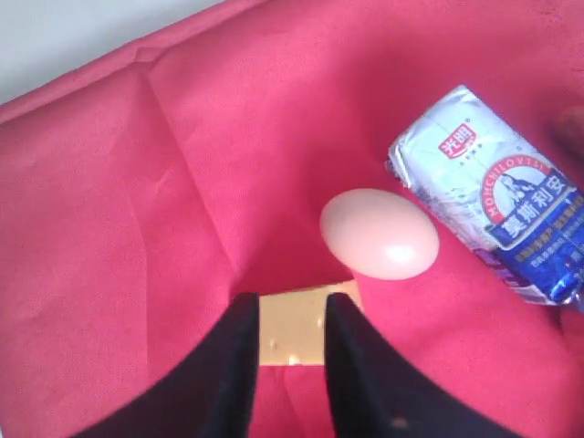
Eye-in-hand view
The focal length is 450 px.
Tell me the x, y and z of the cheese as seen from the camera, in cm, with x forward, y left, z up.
[21.1, -0.2, -6.1]
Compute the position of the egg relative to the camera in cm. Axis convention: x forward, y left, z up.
[21.3, -4.2, -1.5]
